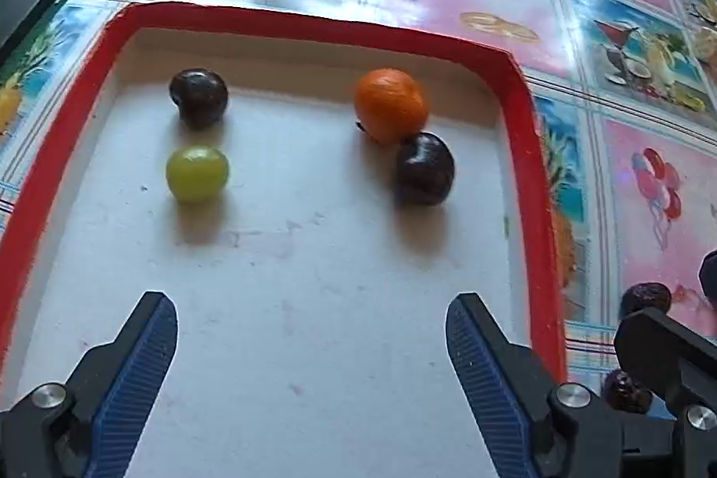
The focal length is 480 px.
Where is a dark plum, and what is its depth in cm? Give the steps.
Location: (198, 97)
Edges: (188, 69), (214, 126)
Apparent span = sqrt((214 - 188)^2 + (126 - 69)^2) = 63 px
Real span: about 2.7 cm
Depth = focal length * real span / apparent span = 480 * 2.7 / 63 = 20.6 cm
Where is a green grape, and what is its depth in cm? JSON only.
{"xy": [196, 173], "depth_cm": 17.9}
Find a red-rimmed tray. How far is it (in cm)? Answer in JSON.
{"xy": [536, 161], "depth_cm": 19.4}
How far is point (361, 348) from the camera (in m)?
0.17
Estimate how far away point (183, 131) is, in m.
0.21
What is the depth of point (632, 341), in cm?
9.4
